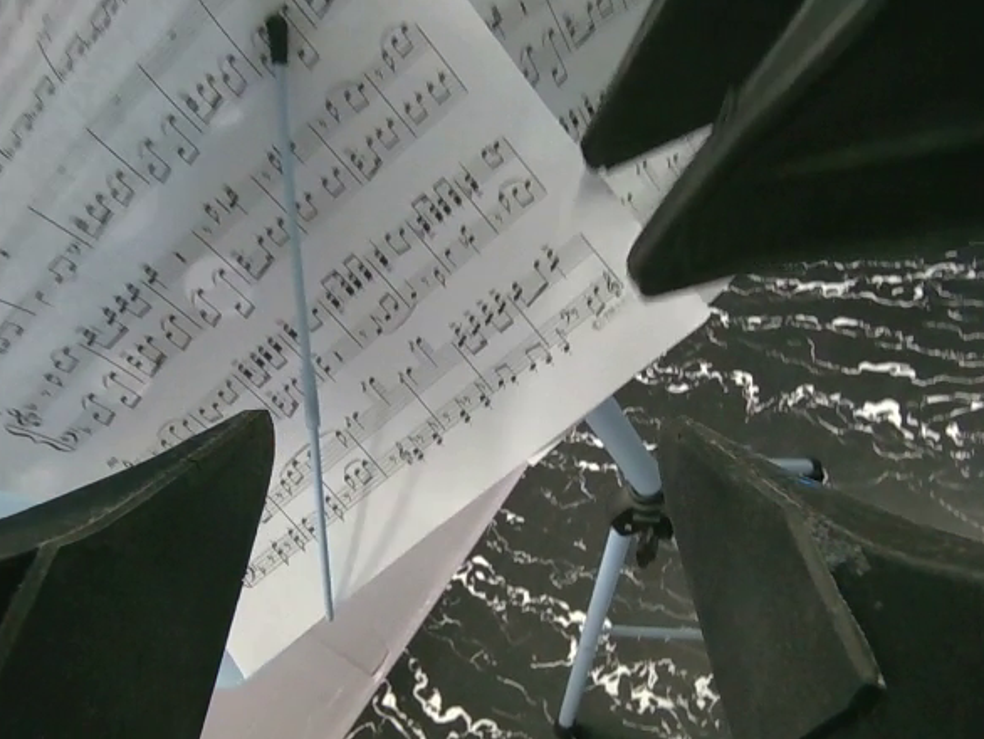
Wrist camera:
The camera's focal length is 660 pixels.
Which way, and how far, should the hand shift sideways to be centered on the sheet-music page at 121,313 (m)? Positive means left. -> 0.104
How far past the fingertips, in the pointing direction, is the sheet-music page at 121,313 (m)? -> 0.052
